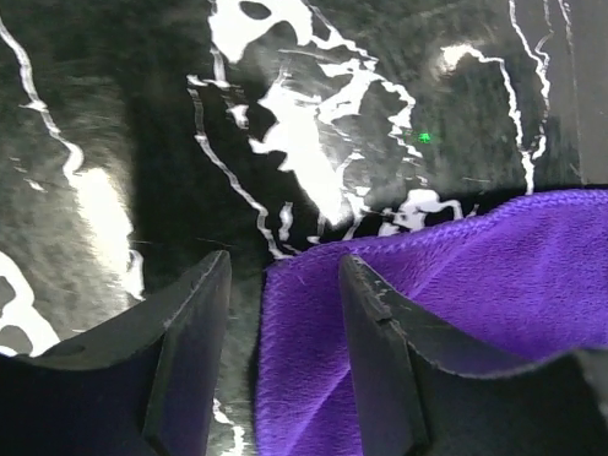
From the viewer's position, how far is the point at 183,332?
93 mm

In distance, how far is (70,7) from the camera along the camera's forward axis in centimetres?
11.9

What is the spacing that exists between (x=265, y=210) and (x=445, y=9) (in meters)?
0.08

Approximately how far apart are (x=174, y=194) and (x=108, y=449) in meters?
0.09

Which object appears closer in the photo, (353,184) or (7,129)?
(7,129)

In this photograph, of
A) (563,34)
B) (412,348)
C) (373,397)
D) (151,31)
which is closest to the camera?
(412,348)

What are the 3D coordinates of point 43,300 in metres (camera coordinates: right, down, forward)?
(-0.079, 0.022, 0.143)

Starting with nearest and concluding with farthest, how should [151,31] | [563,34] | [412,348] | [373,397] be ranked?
[412,348] → [373,397] → [151,31] → [563,34]

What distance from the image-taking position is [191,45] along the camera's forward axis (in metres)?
0.13

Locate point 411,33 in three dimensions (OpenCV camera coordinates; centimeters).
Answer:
(3.2, -5.8, 14.2)

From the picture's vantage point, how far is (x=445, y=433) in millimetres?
58

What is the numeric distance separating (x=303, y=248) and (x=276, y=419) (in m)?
0.06

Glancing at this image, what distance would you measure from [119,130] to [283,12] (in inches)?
2.24

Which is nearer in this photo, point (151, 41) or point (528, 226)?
point (151, 41)

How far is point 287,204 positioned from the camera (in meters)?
0.15

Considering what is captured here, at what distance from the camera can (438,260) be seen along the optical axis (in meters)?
0.16

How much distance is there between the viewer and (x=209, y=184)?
0.14m

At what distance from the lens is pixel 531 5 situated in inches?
5.79

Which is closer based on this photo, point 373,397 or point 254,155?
point 373,397

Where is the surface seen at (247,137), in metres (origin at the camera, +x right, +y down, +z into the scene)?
(-0.017, -0.027, 0.141)

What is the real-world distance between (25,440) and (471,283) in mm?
151

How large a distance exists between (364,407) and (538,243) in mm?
98

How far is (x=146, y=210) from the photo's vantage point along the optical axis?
14.1 cm
